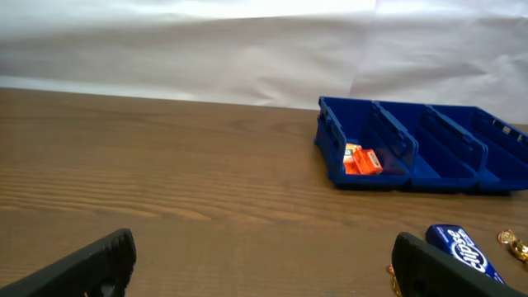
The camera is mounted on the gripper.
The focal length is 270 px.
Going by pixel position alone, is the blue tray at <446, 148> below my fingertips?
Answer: no
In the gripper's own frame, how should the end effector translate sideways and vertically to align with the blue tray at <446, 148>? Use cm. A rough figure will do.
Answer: right 28 cm, down 11 cm
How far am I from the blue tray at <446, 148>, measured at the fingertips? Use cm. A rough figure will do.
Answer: 44 cm
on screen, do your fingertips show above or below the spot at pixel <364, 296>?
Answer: above
